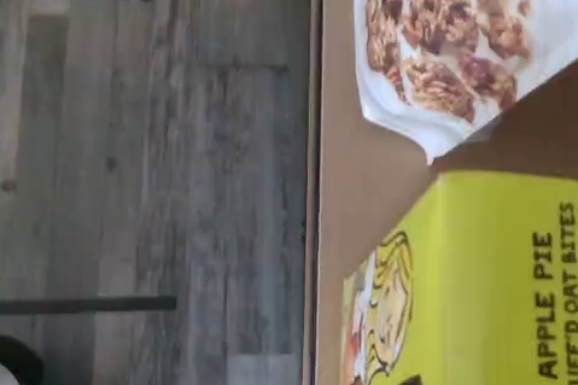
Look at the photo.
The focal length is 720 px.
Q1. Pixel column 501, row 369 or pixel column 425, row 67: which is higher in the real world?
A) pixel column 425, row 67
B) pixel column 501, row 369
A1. B)

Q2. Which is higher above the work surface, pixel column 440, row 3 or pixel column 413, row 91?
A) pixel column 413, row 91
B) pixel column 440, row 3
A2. B)

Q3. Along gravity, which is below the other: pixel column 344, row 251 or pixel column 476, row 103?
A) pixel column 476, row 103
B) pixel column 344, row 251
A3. B)

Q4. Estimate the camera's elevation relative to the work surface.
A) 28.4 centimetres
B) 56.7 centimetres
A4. A)

